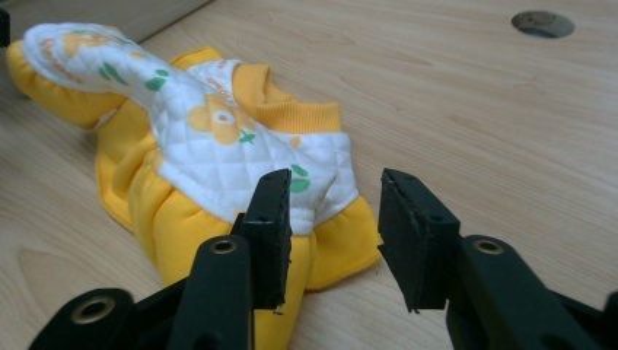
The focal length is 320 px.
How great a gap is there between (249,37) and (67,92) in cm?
17.5

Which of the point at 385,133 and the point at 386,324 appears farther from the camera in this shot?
the point at 385,133

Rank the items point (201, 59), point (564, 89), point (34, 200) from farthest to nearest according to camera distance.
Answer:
point (201, 59), point (564, 89), point (34, 200)

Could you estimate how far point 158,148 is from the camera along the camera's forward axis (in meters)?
0.143

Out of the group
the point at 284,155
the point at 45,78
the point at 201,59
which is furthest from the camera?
the point at 201,59

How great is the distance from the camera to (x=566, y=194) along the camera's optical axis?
17.5cm

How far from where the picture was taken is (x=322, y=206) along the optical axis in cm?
15.9

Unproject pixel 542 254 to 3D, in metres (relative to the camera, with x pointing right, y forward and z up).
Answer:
(0.116, 0.156, -0.040)

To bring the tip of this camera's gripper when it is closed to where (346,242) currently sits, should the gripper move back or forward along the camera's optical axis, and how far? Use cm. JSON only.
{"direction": "forward", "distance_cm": 4.6}

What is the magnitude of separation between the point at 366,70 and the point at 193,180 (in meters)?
0.185

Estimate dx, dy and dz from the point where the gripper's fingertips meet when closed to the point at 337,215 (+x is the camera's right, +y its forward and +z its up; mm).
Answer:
(6, 48, -14)

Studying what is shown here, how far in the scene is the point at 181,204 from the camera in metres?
0.125

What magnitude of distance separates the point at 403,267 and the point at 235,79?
0.594 ft

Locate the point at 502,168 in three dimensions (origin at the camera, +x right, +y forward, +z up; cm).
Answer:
(11.6, 18.9, 0.4)

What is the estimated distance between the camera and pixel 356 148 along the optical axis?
209 mm

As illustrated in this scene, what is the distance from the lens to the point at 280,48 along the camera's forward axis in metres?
0.293

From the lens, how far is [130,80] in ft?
0.488

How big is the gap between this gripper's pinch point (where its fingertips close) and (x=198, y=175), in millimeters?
56

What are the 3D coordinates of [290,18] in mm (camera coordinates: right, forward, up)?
(-18, 328, 162)

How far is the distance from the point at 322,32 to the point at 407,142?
158 millimetres

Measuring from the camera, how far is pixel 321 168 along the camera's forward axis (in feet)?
0.435

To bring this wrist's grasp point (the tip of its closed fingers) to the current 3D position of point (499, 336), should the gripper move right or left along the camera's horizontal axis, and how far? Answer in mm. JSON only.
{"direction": "right", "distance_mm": 22}

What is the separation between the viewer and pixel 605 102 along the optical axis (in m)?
0.216

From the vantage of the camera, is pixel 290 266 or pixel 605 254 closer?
pixel 290 266

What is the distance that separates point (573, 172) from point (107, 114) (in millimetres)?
288

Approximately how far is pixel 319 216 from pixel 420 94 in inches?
5.43

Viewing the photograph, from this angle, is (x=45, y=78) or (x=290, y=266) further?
(x=45, y=78)
